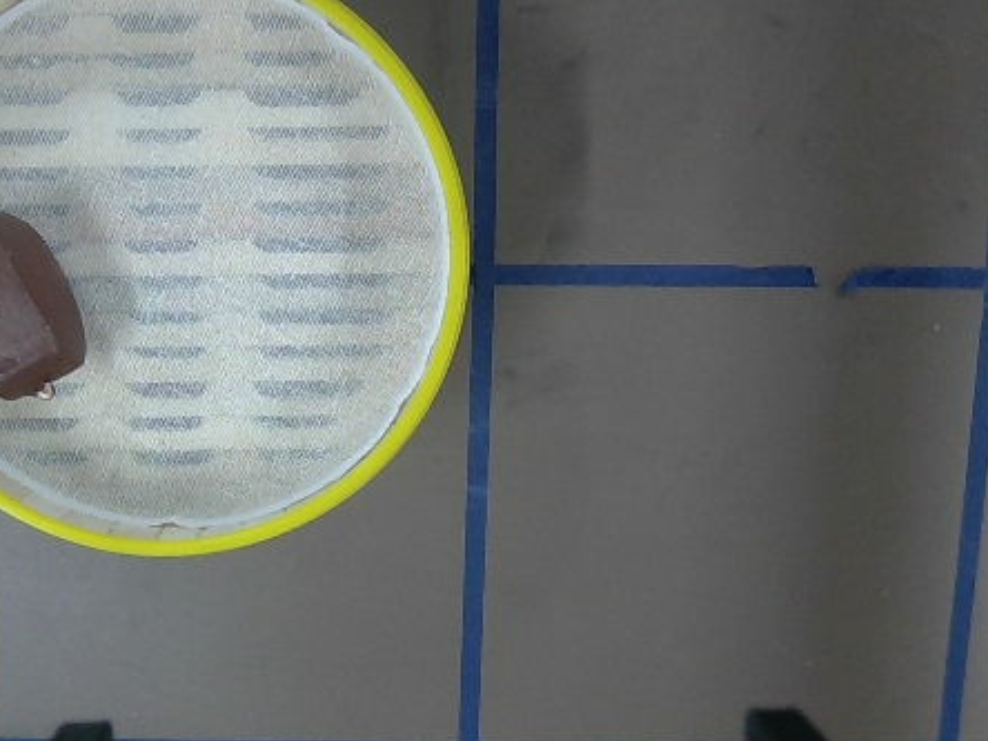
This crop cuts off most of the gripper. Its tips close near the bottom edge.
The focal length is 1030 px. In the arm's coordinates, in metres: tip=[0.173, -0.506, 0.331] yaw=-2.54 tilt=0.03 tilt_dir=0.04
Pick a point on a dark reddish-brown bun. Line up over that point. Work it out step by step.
Dark reddish-brown bun: at (5, 301)
Spot straight below the gripper: (389, 423)
Error right in the picture: about -0.134 m
Error up in the picture: about 0.064 m
Picture right, in the arm's axes = (cos(yaw), sin(yaw)) = (cos(-2.54), sin(-2.54)) = (-0.824, -0.566)
Picture up, in the arm's axes = (-sin(yaw), cos(yaw)) = (0.566, -0.824)
Move = error right * picture right + error up * picture up = -0.134 * (-0.824, -0.566) + 0.064 * (0.566, -0.824) = (0.147, 0.023) m
Goal = tip + move = (0.173, -0.506) + (0.147, 0.023) = (0.320, -0.483) m
Distance to move = sqrt(0.147^2 + 0.023^2) = 0.149 m
Lined up already (within 0.02 m)? 0.149 >= 0.02, so no
